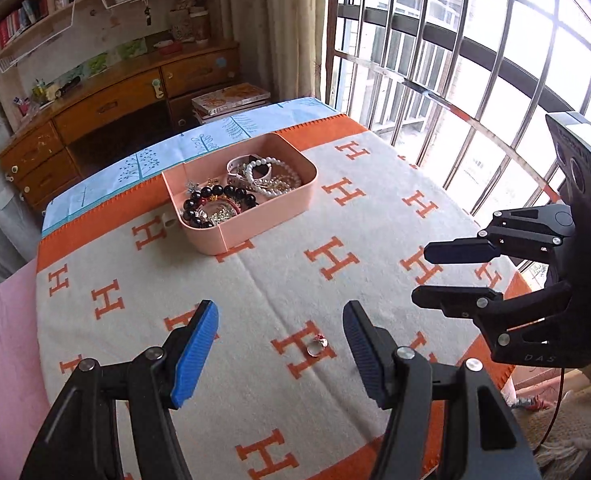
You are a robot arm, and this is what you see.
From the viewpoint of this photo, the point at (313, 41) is 19.7 inches away.
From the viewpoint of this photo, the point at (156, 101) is 29.2 inches away.
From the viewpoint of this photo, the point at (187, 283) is 9.4 inches away.
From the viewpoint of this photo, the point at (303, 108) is 18.4 inches away.
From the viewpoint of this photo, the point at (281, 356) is 8.1 inches away.
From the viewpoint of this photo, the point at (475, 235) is 11.5 inches away.
